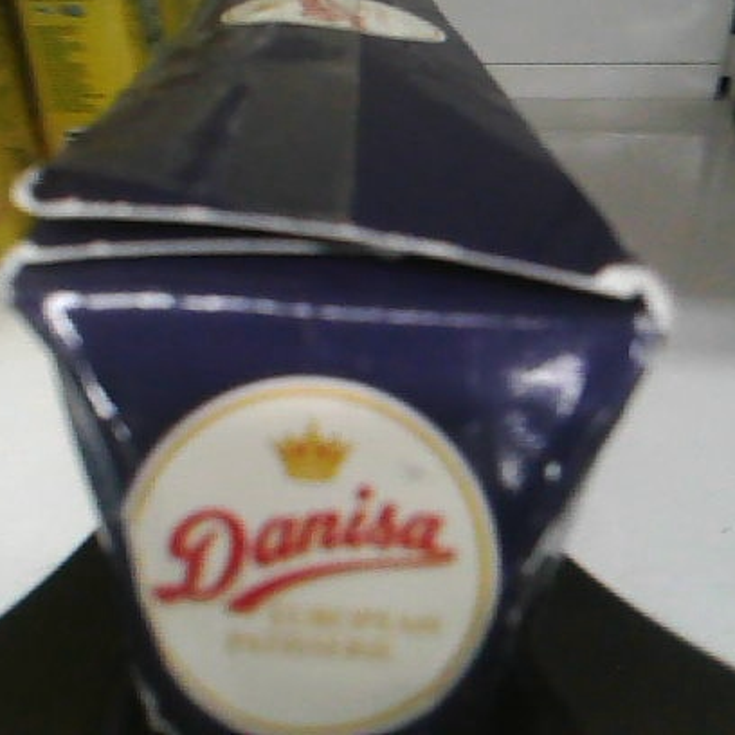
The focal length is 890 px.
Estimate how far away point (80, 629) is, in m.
0.072
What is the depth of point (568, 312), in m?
0.065
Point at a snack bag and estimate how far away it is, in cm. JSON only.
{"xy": [352, 337], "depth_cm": 6.3}
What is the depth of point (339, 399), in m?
0.063
